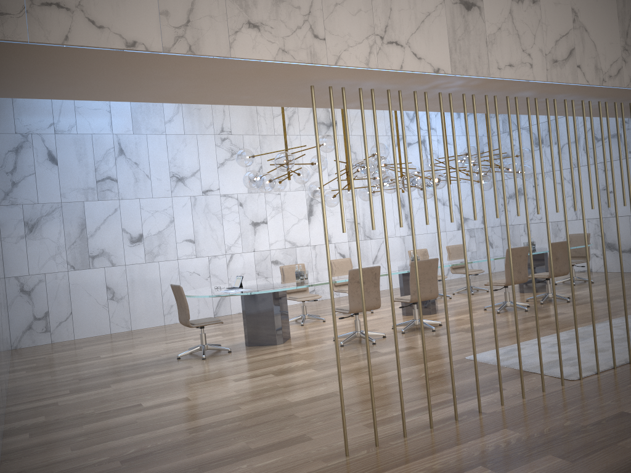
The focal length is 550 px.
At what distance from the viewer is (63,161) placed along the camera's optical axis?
9.94 meters

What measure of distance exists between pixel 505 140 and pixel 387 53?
12.2 metres

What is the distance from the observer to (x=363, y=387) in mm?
5156

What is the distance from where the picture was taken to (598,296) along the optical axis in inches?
361

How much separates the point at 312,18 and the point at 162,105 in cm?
824

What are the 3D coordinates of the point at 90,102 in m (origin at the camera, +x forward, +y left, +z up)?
(10.20, 4.20, 2.50)

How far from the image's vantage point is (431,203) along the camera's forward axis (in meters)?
14.0

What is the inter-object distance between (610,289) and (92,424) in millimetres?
8909

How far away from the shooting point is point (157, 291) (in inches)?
418

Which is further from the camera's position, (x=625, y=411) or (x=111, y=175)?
(x=111, y=175)

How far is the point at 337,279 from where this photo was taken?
7572 millimetres

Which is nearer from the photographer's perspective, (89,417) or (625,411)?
(625,411)

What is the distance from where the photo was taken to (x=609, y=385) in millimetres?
4528

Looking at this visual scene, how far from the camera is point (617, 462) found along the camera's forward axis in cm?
314

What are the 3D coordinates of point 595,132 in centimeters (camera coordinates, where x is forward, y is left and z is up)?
(1248, -639, 237)

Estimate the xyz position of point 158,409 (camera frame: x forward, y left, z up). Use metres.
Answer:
(5.05, 1.46, -1.60)

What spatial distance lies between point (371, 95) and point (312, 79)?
1.52 feet

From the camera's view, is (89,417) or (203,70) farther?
(89,417)

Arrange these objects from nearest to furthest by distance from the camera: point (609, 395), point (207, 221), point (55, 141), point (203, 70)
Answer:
1. point (203, 70)
2. point (609, 395)
3. point (55, 141)
4. point (207, 221)

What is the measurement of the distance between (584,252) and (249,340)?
737 centimetres

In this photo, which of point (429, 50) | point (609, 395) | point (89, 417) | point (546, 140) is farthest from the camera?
point (546, 140)

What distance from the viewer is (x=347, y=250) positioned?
1273cm

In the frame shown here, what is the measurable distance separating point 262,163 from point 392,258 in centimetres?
401
